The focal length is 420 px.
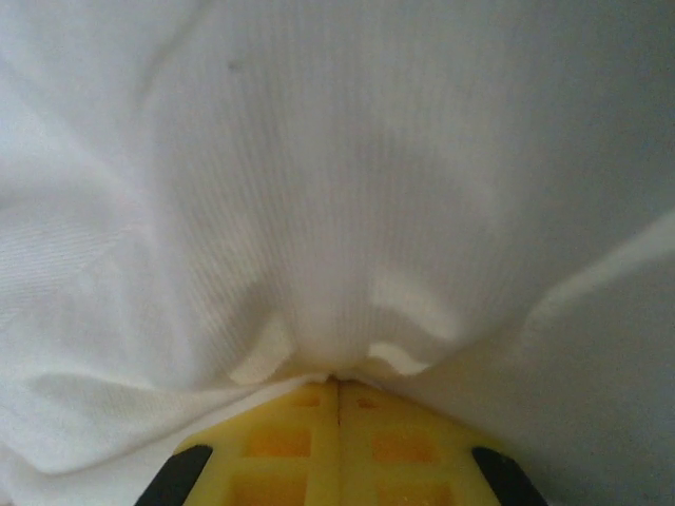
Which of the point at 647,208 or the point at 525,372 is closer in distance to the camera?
the point at 647,208

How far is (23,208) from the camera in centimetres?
9.6

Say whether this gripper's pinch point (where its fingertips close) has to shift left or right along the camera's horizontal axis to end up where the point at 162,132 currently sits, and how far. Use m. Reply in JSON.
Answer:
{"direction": "left", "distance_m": 0.032}

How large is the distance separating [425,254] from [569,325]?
2.5 centimetres

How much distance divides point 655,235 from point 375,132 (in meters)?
0.040

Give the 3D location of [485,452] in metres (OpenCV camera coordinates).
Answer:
(0.023, 0.031, 0.063)

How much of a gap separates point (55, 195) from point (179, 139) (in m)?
0.042

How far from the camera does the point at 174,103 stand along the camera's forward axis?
0.232 feet

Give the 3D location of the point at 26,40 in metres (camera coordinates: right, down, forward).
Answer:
(-0.058, -0.040, 0.077)

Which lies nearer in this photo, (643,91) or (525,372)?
(643,91)

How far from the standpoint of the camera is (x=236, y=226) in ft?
0.251

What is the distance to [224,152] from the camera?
0.071m

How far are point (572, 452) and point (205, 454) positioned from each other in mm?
63

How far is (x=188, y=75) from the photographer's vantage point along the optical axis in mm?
67

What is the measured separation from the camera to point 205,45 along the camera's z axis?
0.064 meters

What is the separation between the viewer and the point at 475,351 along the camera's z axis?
0.250 ft

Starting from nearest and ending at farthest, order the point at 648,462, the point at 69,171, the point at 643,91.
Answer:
the point at 643,91 < the point at 648,462 < the point at 69,171

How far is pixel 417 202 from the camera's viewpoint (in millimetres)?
65

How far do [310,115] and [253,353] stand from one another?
0.053m

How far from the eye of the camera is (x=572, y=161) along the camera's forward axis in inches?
2.10

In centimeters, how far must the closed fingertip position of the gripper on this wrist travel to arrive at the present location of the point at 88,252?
7.0

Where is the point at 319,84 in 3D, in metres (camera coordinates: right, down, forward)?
(-0.002, -0.025, 0.061)

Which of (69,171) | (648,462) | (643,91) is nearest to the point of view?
(643,91)

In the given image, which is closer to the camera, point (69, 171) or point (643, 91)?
point (643, 91)

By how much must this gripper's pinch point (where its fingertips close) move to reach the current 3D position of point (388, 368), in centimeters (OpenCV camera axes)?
(0.9, -1.0, -1.0)
